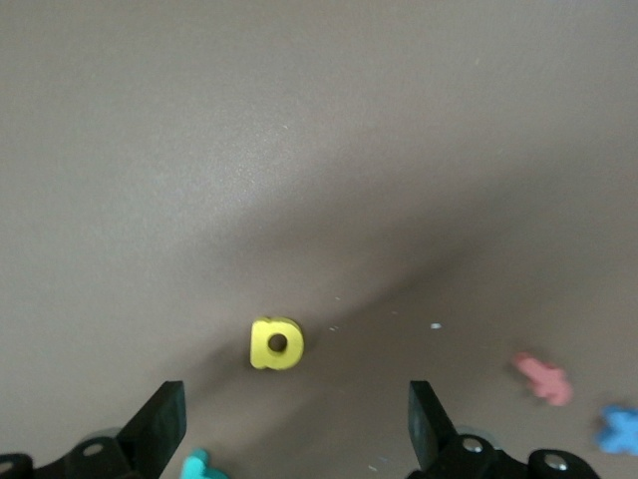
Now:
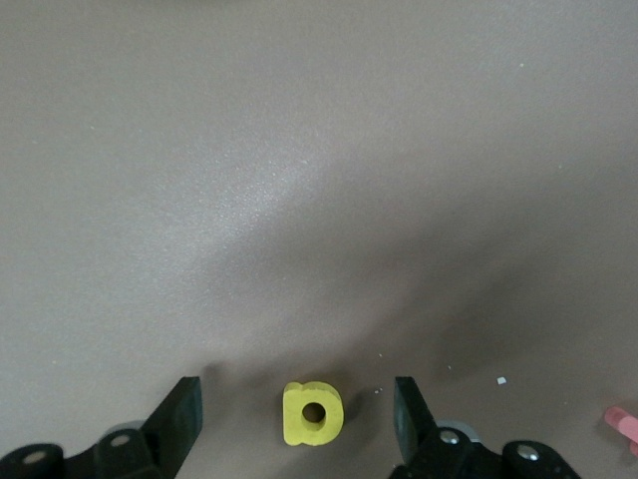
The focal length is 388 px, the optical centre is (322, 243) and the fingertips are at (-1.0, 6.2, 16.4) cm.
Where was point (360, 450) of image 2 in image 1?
[315, 376]
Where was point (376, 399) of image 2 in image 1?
[332, 335]
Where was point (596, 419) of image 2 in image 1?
[505, 361]
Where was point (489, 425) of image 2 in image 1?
[421, 361]
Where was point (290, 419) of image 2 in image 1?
[257, 346]
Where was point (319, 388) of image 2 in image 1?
[283, 322]
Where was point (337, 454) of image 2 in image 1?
[298, 379]
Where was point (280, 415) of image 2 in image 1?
[249, 344]
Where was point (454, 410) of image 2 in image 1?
[393, 348]
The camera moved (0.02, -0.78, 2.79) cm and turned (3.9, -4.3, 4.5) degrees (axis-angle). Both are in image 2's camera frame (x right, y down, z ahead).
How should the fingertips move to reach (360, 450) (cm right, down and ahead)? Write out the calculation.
In image 1: (315, 376)
Lens distortion: small
With the camera's turn undone = (315, 376) rotated by (-3.9, 4.3, -4.5) degrees = (356, 406)
Disparity in y = 406 - 450 = -44 px
Pixels from centre = 406 - 243 = 163 px
Depth = (focal length * move down - pixels from centre * move ahead) / disparity = (388 * (-0.78) - 163 * 2.79) / (-44) = (-302.64 - 454.77) / (-44) = -757.41 / (-44) = 17.2 cm
Right of the camera = (x - centre x) * depth / focal length = (360 - 322) * 17.2 / 388 = 1.7 cm
Down from the camera = (y - centre y) * depth / focal length = (450 - 243) * 17.2 / 388 = 9.2 cm
Offset = (right, down, depth) - fingertips = (1.7, 9.2, 17.2) - (-1.0, 6.2, 16.4) = (2.7, 3.0, 0.8) cm
Between the fingers? no
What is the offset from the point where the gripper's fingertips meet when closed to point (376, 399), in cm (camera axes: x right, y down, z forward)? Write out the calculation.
In image 1: (332, 335)
Lens distortion: small
With the camera's turn undone = (332, 335) rotated by (-3.9, 4.3, -4.5) degrees = (370, 362)
Disparity in y = 362 - 399 = -37 px
Pixels from centre = 362 - 243 = 119 px
Depth = (focal length * move down - pixels from centre * move ahead) / disparity = (388 * (-0.78) - 119 * 2.79) / (-37) = (-302.64 - 332.01) / (-37) = -634.65 / (-37) = 17.2 cm
Right of the camera = (x - centre x) * depth / focal length = (376 - 322) * 17.2 / 388 = 2.4 cm
Down from the camera = (y - centre y) * depth / focal length = (399 - 243) * 17.2 / 388 = 6.9 cm
Offset = (right, down, depth) - fingertips = (2.4, 6.9, 17.2) - (-1.0, 6.2, 16.4) = (3.4, 0.7, 0.8) cm
Between the fingers? maybe
